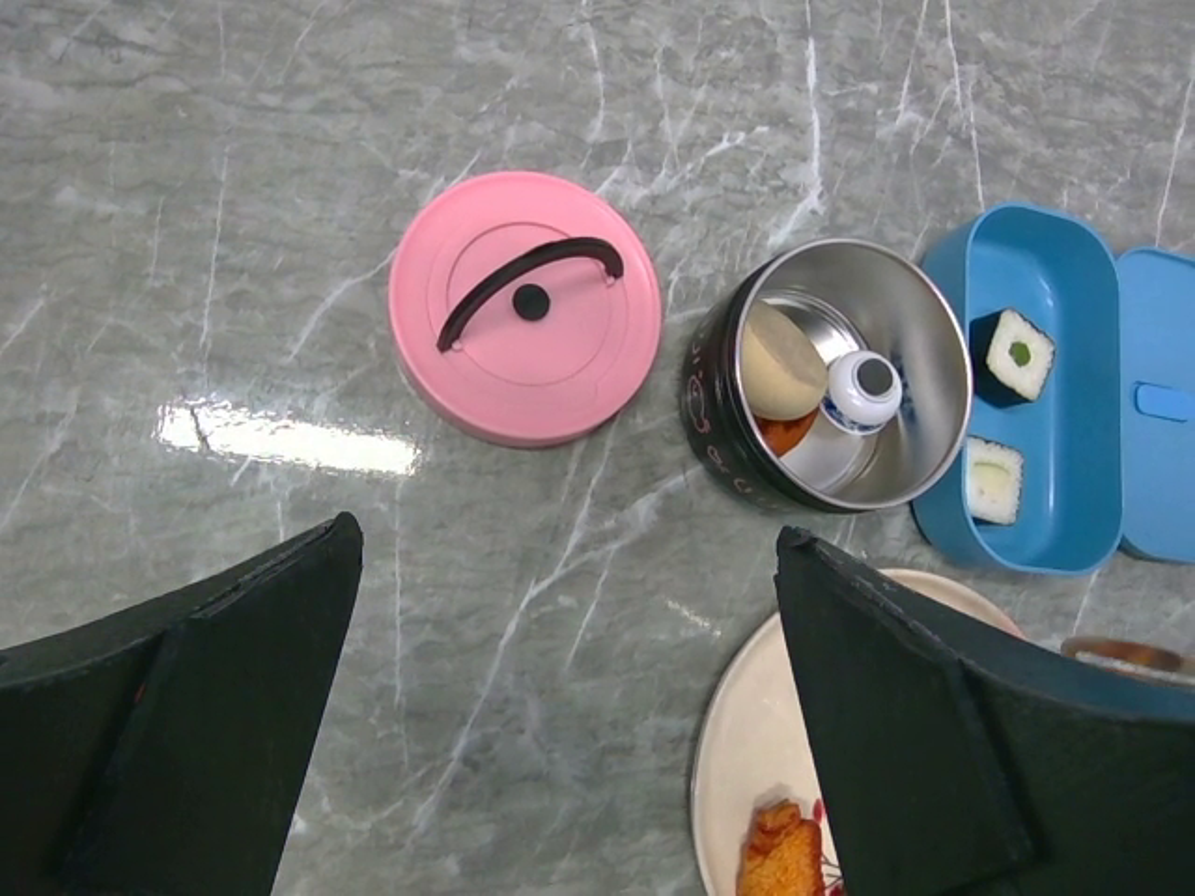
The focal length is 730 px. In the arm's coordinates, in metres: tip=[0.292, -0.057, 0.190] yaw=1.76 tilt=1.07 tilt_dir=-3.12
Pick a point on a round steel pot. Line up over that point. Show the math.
Round steel pot: at (716, 415)
Where the gripper would land: (463, 557)
Offset right in the image ~ 0.099 m
Offset up in the image ~ 0.061 m
Image right, in the arm's axes = (cos(yaw), sin(yaw)) = (cos(1.76), sin(1.76)) = (-0.188, 0.982)
Image up, in the arm's axes = (-sin(yaw), cos(yaw)) = (-0.982, -0.188)
Move = offset right * image right + offset up * image up = 0.099 * (-0.188, 0.982) + 0.061 * (-0.982, -0.188) = (-0.079, 0.086) m
Goal = tip + move = (0.292, -0.057) + (-0.079, 0.086) = (0.213, 0.029) m
Length of the move = sqrt((-0.079)**2 + 0.086**2) = 0.117 m
Already lined up (within 0.02 m)? 0.117 >= 0.02, so no
